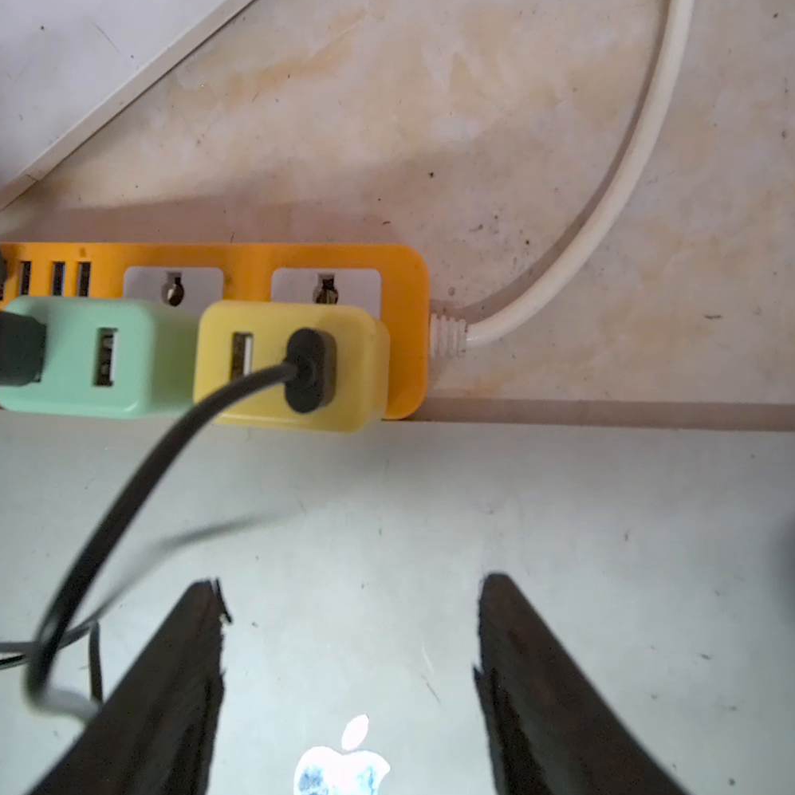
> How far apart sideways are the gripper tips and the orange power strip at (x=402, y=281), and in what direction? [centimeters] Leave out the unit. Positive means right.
1.7
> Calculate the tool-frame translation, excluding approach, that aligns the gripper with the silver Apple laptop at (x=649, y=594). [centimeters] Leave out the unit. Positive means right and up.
(8.8, -4.7)
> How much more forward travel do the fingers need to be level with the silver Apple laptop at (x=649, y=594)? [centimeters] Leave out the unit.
4.4
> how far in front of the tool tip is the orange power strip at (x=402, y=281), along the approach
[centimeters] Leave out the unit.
8.7
